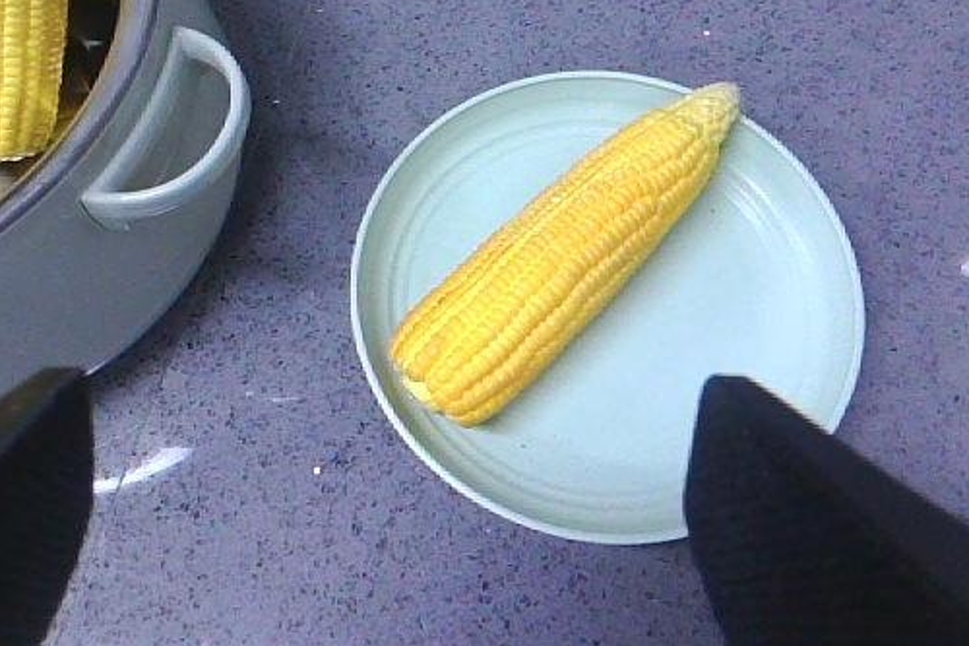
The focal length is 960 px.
> I need the approach-axis distance from the fingertips to the green plate. Use m. Just the number.
0.248
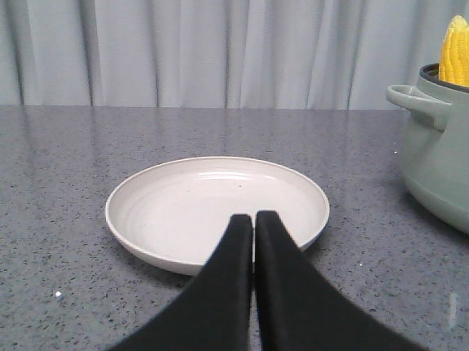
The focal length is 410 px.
> I need the approach-axis distance from the fingertips to the corn at pixel (462, 64). Use m. Just the number.
0.296
